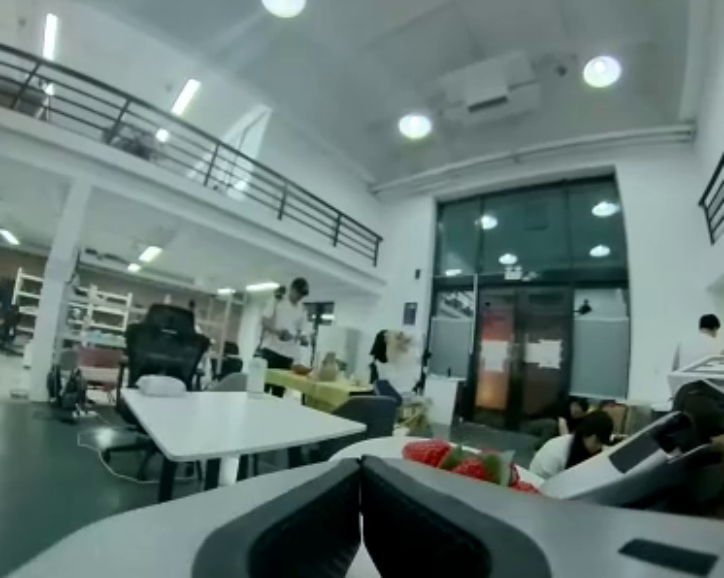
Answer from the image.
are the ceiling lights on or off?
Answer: The ceiling lights are on.
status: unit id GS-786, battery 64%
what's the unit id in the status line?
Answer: GS-786
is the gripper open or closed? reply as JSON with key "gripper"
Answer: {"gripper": "closed"}
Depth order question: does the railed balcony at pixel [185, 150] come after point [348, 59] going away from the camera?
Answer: no
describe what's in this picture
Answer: A wrist-level view of a tall white workshop-like room with a railed upper level, tables, a black office chair, several people, and some red strawberry-like items just beyond the gripper.
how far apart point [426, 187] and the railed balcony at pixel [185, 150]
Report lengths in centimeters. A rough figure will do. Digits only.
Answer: 497
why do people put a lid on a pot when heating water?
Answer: A lid traps heat and steam, so the water boils faster.
